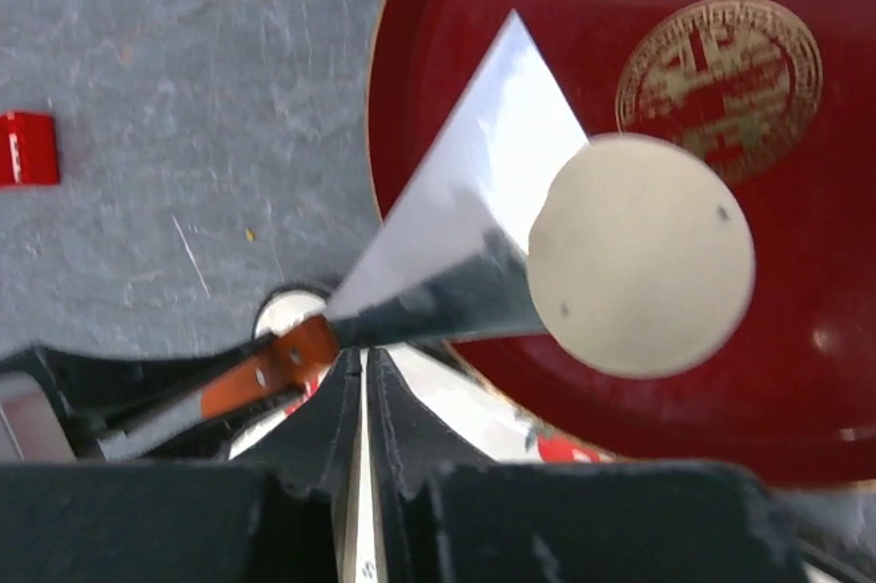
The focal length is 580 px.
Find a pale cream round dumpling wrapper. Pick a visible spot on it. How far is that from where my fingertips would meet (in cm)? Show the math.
Where the fingertips would meet: pixel (365, 360), depth ≈ 14.9 cm
Pale cream round dumpling wrapper: pixel (641, 265), depth ≈ 12.6 cm
Ahead = object depth − fingertip depth = 12.6 − 14.9 = -2.3 cm
Right of the fingertips ≈ 6.1 cm
Down from the fingertips ≈ -2.3 cm
Distance = √(ahead² + right² + down²) = √((-2.3)² + 6.1² + (-2.3)²) = 6.9 cm
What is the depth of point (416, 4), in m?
0.284
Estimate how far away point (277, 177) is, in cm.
36.7
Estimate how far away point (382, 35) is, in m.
0.282
